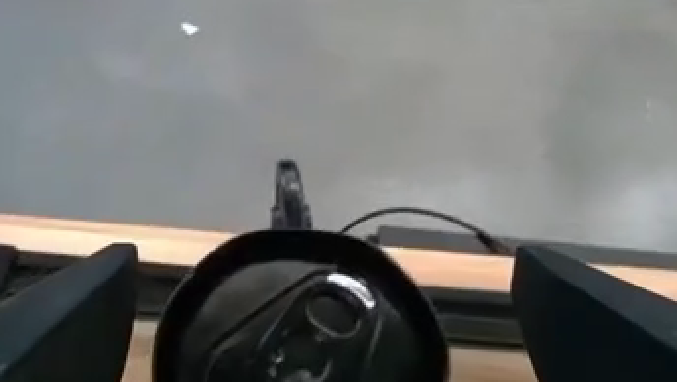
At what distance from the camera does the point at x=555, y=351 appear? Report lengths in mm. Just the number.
97
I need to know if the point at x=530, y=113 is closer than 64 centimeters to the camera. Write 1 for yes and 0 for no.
0
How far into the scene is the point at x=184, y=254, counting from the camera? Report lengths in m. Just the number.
0.284
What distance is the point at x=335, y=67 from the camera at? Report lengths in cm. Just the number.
152.3
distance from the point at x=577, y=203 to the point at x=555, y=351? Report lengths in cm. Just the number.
135.6
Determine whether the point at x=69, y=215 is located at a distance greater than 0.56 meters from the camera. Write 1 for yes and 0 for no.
1
